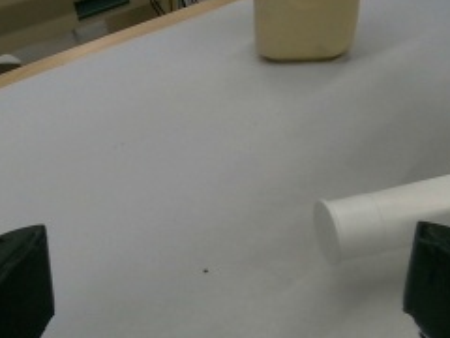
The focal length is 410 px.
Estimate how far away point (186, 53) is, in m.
0.395
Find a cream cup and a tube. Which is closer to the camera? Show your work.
Cream cup: pixel (306, 23), depth ≈ 32.2 cm
Tube: pixel (426, 207), depth ≈ 15.6 cm
Depths: 15.6 < 32.2
Closer to the camera: tube
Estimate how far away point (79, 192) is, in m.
0.259
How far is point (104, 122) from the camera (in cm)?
31.7
